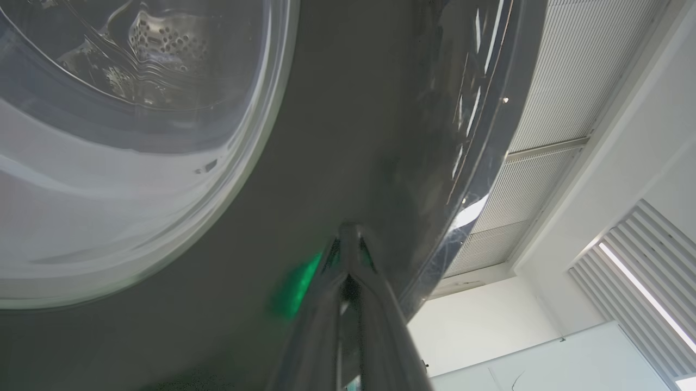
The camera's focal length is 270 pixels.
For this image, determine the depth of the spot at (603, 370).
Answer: 1.14 m.
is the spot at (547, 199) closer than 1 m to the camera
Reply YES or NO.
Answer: NO.
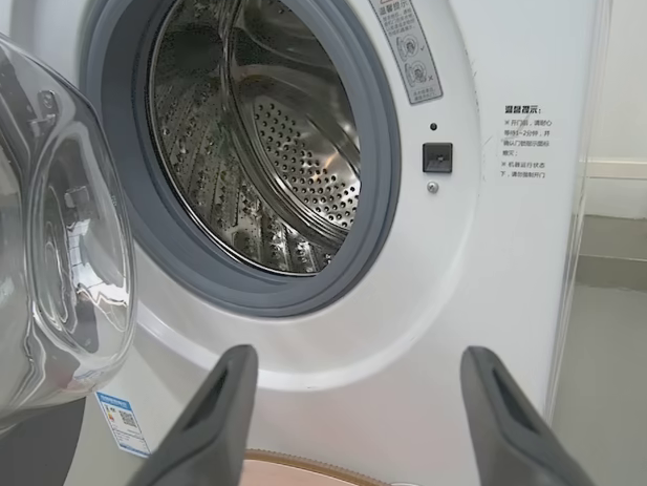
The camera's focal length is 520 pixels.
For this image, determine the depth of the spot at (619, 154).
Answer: 1.05 m.
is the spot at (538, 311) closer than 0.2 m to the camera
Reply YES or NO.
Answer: NO.
